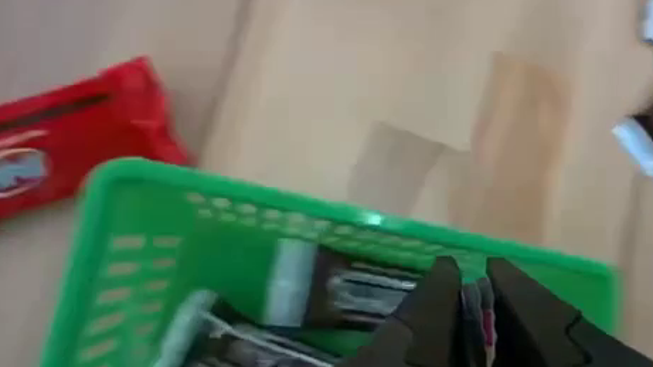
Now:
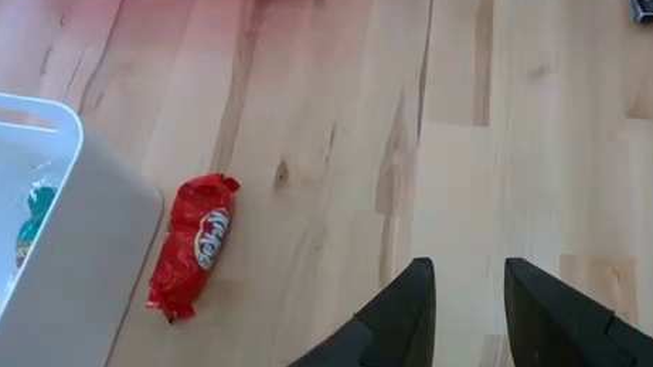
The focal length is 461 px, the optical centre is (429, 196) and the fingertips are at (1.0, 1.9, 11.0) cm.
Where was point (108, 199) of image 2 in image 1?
out of view
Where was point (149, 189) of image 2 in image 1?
out of view
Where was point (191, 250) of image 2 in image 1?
out of view
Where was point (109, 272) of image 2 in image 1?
out of view
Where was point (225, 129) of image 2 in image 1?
out of view
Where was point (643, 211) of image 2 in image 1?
[599, 33]
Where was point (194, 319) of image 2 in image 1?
out of view
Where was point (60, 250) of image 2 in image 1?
out of view
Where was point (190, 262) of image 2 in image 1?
out of view
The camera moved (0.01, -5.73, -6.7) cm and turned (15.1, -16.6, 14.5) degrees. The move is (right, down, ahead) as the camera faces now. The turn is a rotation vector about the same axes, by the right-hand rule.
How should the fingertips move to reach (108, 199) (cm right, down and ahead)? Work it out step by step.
In image 1: out of view, so can't triangulate
Estimated depth ~ 22.8 cm
Right of the camera ~ -16.1 cm
Down from the camera ~ 0.1 cm
From the fingertips = (right, down, depth) - fingertips = (-16.1, 0.1, 22.8) - (1.0, 1.9, 11.0) = (-17.1, -1.8, 11.8) cm
Is that point where the fingertips would close? no
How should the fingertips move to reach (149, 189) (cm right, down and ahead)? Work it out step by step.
In image 1: out of view, so can't triangulate
Estimated depth ~ 26.5 cm
Right of the camera ~ -16.3 cm
Down from the camera ~ -0.5 cm
From the fingertips = (right, down, depth) - fingertips = (-16.3, -0.5, 26.5) - (1.0, 1.9, 11.0) = (-17.3, -2.4, 15.5) cm
Is that point where the fingertips would close? no
